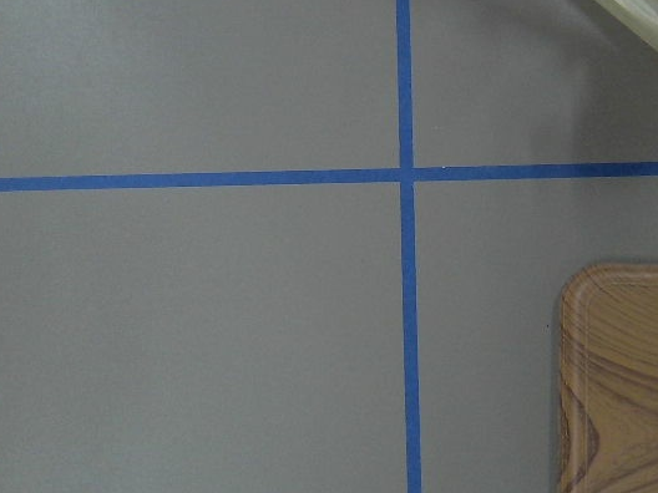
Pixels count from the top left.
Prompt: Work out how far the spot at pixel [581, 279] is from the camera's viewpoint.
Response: 396 mm

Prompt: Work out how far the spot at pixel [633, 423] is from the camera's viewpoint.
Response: 386 mm

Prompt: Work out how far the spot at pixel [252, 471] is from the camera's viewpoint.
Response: 420 mm

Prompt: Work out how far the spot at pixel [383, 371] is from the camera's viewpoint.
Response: 415 mm

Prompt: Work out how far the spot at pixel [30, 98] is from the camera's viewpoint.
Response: 440 mm

